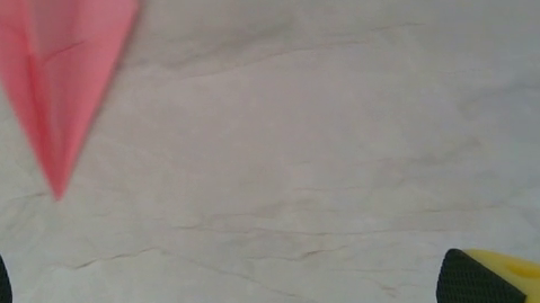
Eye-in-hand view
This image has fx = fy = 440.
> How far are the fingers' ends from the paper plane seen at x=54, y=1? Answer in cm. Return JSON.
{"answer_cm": 25.4}
